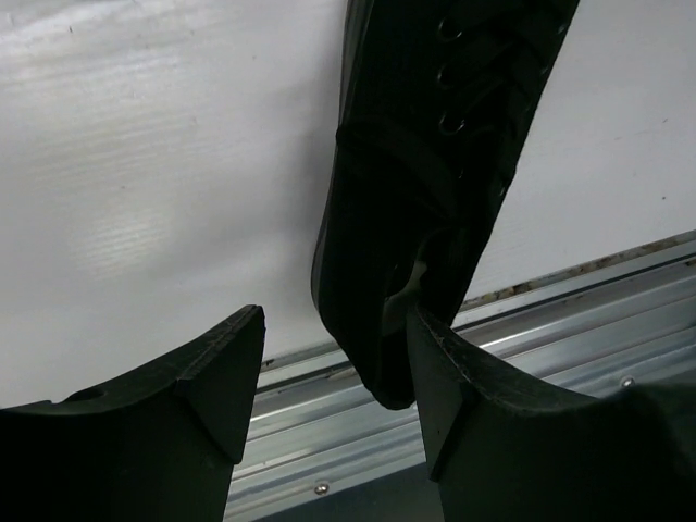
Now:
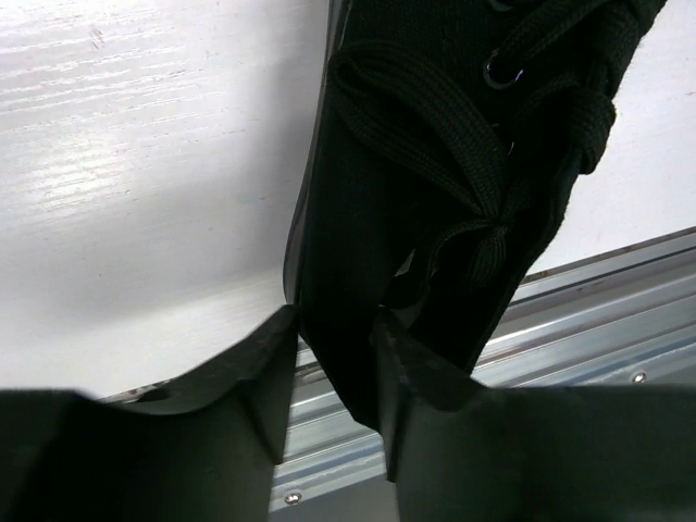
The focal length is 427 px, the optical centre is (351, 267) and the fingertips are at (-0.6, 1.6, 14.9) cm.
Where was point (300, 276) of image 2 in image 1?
[321, 281]
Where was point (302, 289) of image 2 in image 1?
[323, 291]
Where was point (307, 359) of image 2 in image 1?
[336, 360]
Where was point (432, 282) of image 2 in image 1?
[425, 274]
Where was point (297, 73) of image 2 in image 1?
[315, 140]
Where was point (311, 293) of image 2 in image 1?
[331, 292]
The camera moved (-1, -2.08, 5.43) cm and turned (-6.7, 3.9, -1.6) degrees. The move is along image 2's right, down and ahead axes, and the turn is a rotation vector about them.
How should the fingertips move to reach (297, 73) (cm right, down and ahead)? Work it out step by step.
Match in image 1: (315, 140)
Lens distortion: small
Without the rotation = (315, 140) rotated by (6.7, -3.9, 1.6) degrees = (288, 81)
Parallax in x = 288 − 297 = -9 px, too small to triangulate
Depth by eye ≈ 13.5 cm
Right of the camera = (x − centre x) × depth ÷ focal length = (297 − 351) × 13.5 ÷ 427 = -1.7 cm
Down from the camera = (y − centre y) × depth ÷ focal length = (73 − 267) × 13.5 ÷ 427 = -6.1 cm
Offset = (right, down, depth) − fingertips = (-1.7, -6.1, 13.5) − (-0.6, 1.6, 14.9) = (-1.1, -7.7, -1.4) cm
Between the fingers? no
